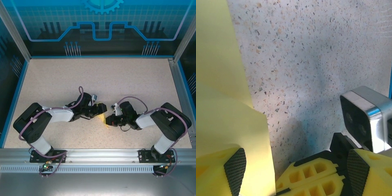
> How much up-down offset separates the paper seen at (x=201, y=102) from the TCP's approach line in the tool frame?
3.1 cm up.
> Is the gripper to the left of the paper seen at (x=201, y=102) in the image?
No.
